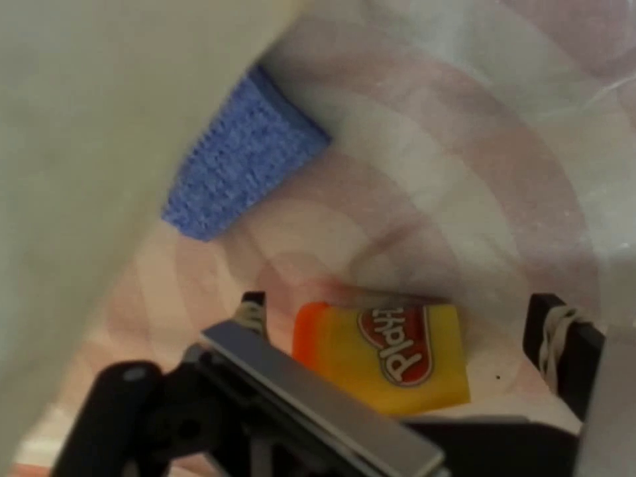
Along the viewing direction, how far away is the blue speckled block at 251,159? Roughly 17 centimeters.
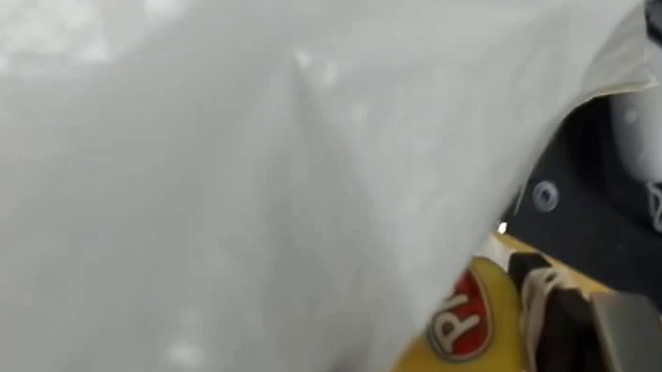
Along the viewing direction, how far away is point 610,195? Roughly 47 centimeters.
